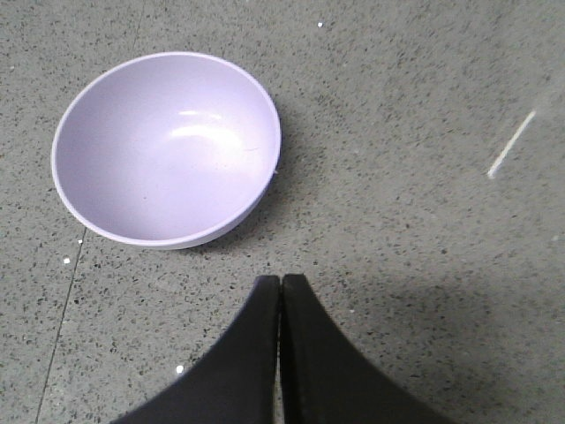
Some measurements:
TCP to the lavender bowl @ (166, 147) along tool axis:
8.0 in
side offset the lavender bowl @ (166, 147):
left: 3.2 in
